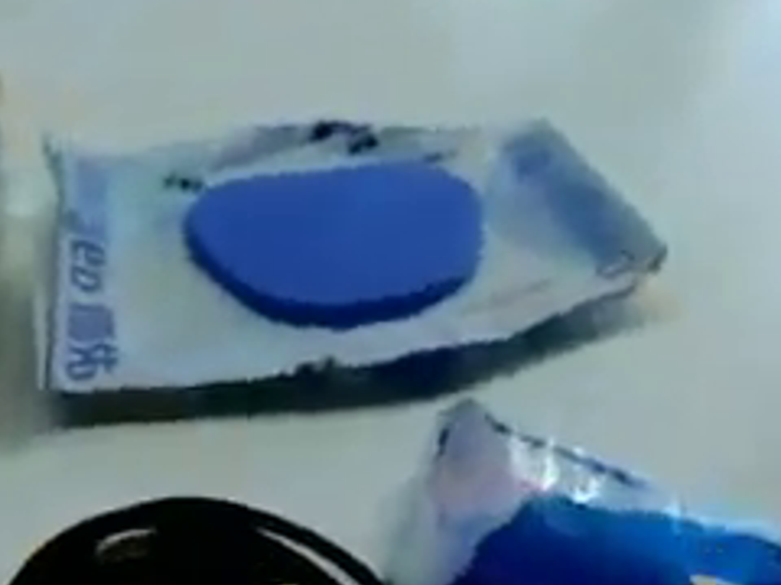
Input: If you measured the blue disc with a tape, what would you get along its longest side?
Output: 10.4 centimetres or so.
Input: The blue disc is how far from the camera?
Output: 23.6 centimetres.
